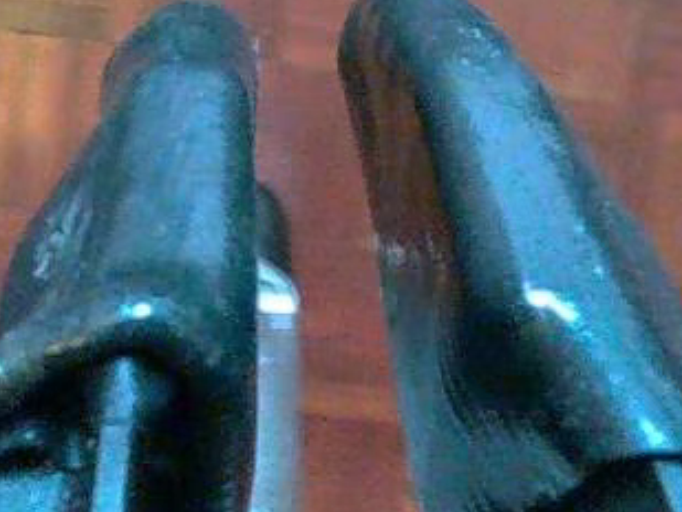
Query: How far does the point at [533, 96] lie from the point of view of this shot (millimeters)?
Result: 71 millimeters
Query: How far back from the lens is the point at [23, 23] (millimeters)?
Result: 625 millimeters
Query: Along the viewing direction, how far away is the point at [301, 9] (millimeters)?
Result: 632 millimeters
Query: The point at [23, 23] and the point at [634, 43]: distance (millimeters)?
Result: 451 millimeters
